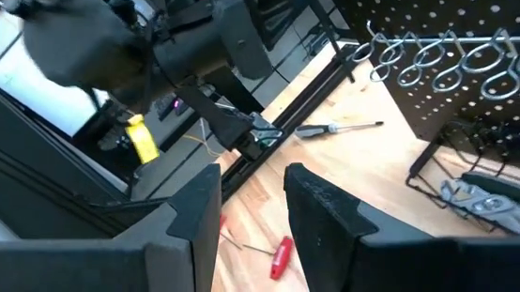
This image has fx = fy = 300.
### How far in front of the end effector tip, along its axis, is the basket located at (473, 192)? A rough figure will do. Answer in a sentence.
The forward distance from the fingertips along the approach axis to the basket located at (473, 192) is 0.22 metres.

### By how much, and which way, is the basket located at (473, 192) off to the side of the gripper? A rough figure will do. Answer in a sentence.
Centering the tool tip on the basket located at (473, 192) calls for a sideways translation of 0.30 metres to the right.

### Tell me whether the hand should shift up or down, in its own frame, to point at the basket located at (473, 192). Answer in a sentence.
For pointing at the basket located at (473, 192), the required vertical shift in the tool frame is down.

